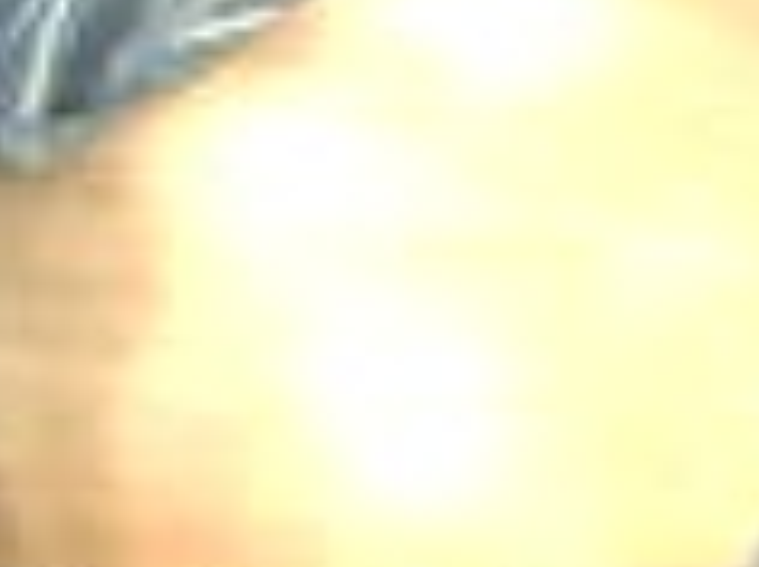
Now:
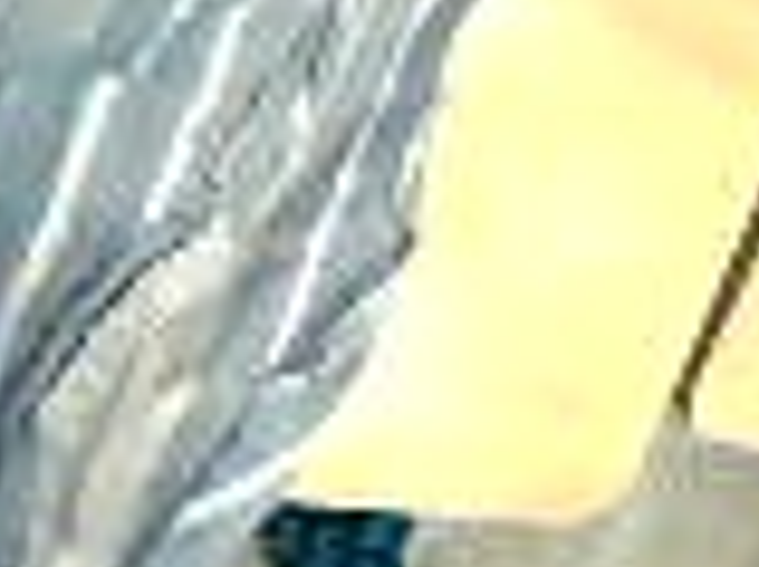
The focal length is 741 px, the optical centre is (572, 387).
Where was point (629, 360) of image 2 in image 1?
[748, 419]
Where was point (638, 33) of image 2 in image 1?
[724, 30]
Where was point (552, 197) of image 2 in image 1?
[647, 236]
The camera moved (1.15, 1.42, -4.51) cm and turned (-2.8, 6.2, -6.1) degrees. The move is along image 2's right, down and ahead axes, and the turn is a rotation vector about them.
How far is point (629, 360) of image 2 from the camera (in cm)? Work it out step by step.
Same point in image 1: (748, 419)
Lens distortion: small
With the camera's turn undone = (748, 419) rotated by (2.8, -6.2, 6.1) degrees = (663, 396)
Disparity in y = 396 - 360 = 36 px
Pixels from centre = 396 - 387 = 9 px
Depth = (focal length * move down - pixels from centre * move ahead) / disparity = (741 * 1.42 - 9 * (-4.51)) / 36 = (1052.22 - (-40.59)) / 36 = 1092.81 / 36 = 30.4 cm
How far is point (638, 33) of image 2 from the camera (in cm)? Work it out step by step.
Same point in image 1: (724, 30)
Lens distortion: too large to triangulate
Estimated depth ≈ 25.5 cm
